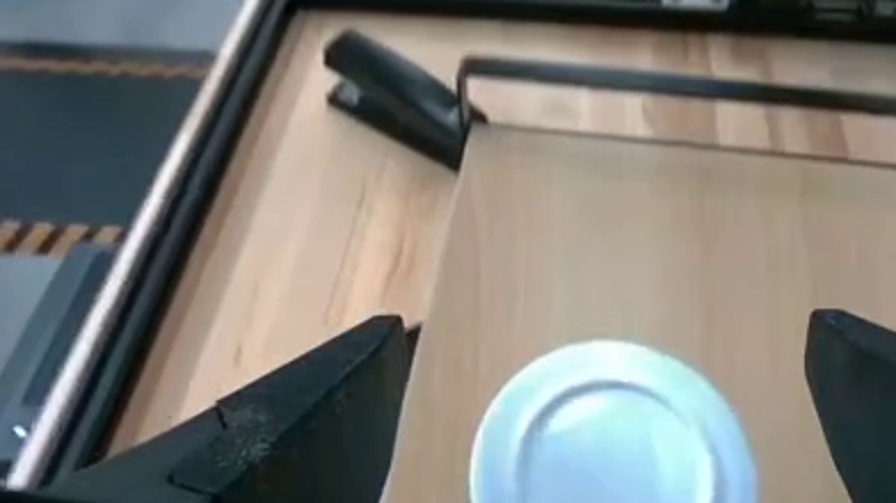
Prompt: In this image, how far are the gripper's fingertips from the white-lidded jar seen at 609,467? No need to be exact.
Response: About 2 cm

